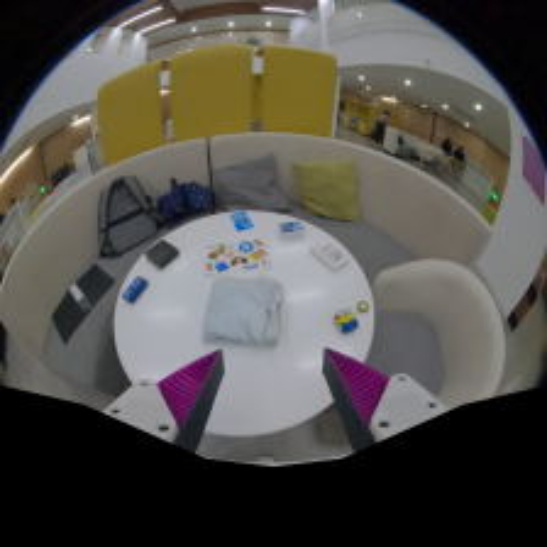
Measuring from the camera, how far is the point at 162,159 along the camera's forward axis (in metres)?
1.108

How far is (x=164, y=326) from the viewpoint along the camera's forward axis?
0.522m

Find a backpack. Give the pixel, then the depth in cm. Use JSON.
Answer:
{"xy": [128, 216], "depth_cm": 103.8}

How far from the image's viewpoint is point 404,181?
102.2cm

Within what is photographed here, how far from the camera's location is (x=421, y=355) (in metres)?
0.667

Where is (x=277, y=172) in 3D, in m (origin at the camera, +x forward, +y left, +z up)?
(1.317, -0.022, 0.671)

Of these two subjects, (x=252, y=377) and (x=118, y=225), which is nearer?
(x=252, y=377)

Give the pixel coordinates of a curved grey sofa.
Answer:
(74, 269)

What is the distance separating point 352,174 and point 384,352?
1.060 meters

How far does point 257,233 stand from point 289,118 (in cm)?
107.6

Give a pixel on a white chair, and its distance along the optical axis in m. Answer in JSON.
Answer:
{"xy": [440, 318], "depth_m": 0.700}

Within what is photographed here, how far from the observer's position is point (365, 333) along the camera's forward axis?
52.4 cm

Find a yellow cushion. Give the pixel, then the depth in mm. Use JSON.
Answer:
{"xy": [326, 189], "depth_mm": 1250}

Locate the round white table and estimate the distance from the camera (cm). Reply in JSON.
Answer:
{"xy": [277, 379], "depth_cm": 44.6}

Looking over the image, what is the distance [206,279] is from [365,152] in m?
1.201

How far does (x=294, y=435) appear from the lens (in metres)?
0.832

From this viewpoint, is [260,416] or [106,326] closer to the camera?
[260,416]

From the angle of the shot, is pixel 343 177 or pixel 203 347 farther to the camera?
pixel 343 177

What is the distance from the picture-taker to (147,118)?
37.70 inches

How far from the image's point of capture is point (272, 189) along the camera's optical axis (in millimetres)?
1285

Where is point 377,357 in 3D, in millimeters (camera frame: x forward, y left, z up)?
(681, -383, -315)

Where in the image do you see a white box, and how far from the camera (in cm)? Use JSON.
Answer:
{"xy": [328, 255], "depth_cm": 68.9}

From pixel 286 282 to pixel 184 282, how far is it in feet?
1.045
